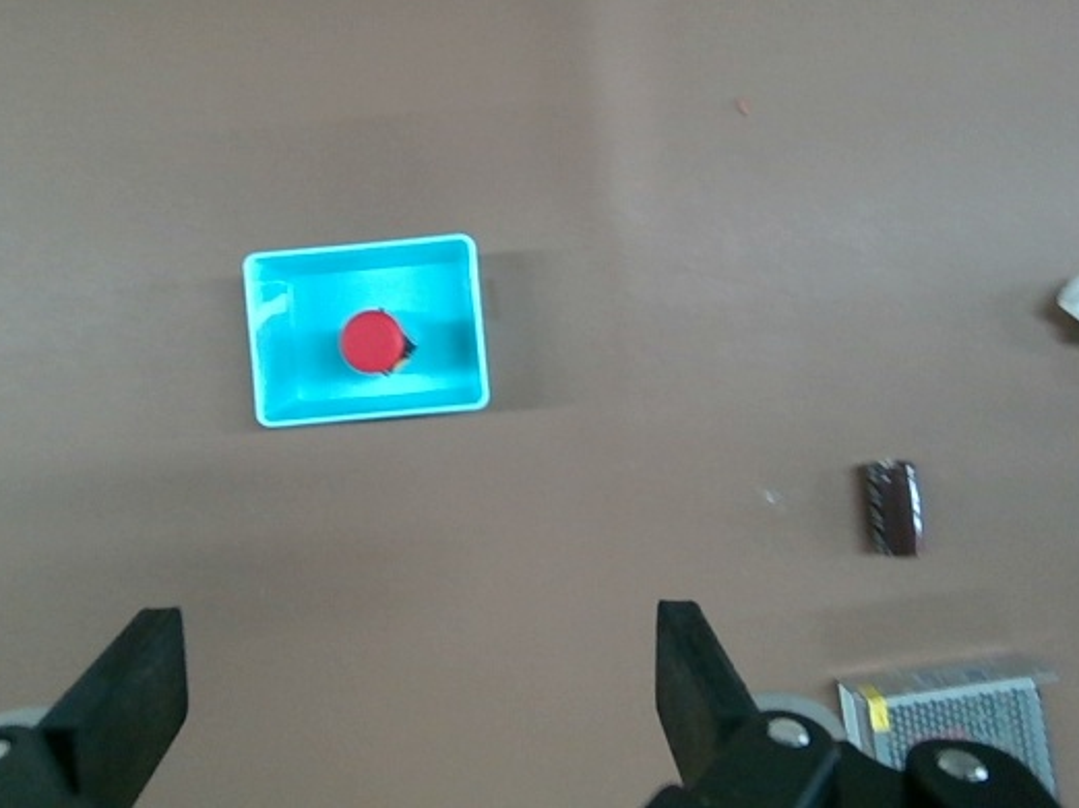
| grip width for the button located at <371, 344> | 3.9 centimeters. |
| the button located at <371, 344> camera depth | 48.8 centimeters. |
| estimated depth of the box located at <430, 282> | 56.7 centimeters. |
